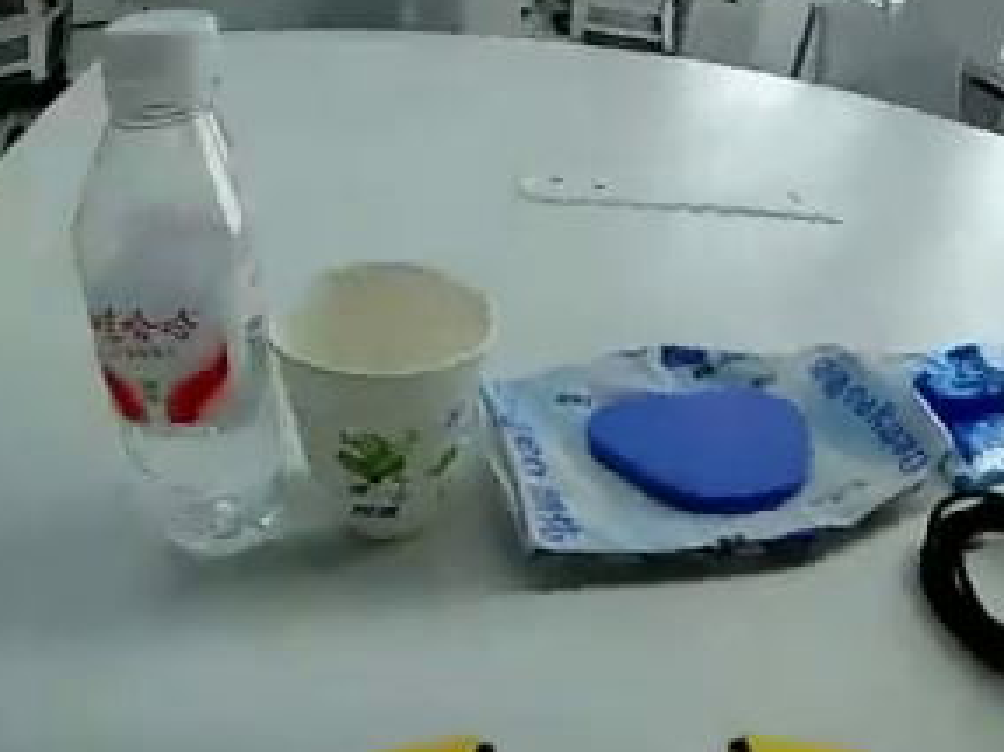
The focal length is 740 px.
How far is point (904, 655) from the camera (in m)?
0.264
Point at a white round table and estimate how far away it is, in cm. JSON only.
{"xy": [627, 127], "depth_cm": 71.2}
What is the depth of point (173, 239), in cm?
16.1
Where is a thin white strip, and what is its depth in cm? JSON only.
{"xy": [680, 201], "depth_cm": 56.9}
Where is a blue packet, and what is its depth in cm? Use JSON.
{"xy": [984, 403], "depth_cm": 39.1}
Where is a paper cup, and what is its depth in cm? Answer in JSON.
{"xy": [383, 393], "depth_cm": 20.9}
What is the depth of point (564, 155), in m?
0.602
